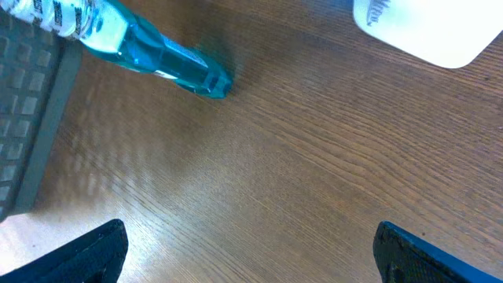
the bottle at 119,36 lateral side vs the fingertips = Left
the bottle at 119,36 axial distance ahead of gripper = 9.9 cm
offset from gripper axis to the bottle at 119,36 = 8.2 cm to the left; 6.5 cm up
